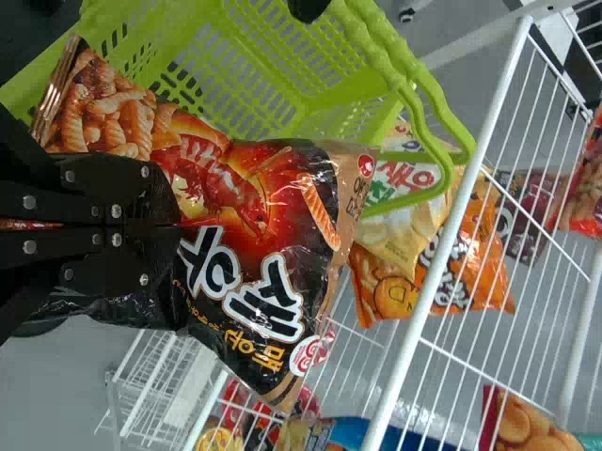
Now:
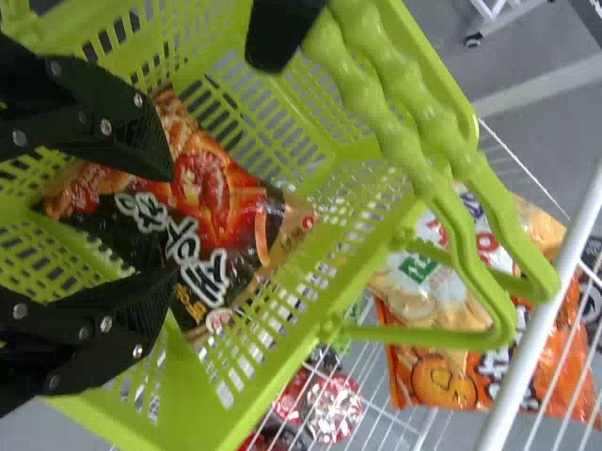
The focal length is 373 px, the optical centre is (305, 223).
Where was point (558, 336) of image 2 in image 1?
[481, 247]
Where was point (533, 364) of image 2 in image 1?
[453, 236]
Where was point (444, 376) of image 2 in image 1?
[399, 291]
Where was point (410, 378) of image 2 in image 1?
[373, 298]
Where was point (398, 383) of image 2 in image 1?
[363, 306]
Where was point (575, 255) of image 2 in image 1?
[477, 163]
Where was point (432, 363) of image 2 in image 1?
[389, 283]
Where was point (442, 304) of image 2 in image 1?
[393, 229]
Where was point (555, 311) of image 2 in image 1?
[466, 201]
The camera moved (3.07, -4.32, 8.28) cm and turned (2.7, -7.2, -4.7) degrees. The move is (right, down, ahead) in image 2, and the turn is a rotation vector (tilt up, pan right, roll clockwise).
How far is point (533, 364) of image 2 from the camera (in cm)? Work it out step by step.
Match in image 1: (453, 236)
Lens distortion: small
Without the rotation = (453, 236) rotated by (-2.7, 7.2, 4.7) degrees = (509, 270)
Shift in y = 270 − 364 = -94 px
Pixels from centre = 270 − 223 = 47 px
Depth = (focal length × move down − pixels from centre × move ahead) / shift = (373 × (-4.32) − 47 × 8.28) / (-94) = (-1611.36 − 389.16) / (-94) = -2000.52 / (-94) = 21.3 cm
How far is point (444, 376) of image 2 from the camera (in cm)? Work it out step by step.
Match in image 1: (399, 291)
Lens distortion: small
Without the rotation = (399, 291) rotated by (-2.7, 7.2, 4.7) degrees = (445, 322)
Shift in y = 322 − 376 = -54 px
Pixels from centre = 322 − 223 = 99 px
Depth = (focal length × move down − pixels from centre × move ahead) / shift = (373 × (-4.32) − 99 × 8.28) / (-54) = (-1611.36 − 819.72) / (-54) = -2431.08 / (-54) = 45.0 cm
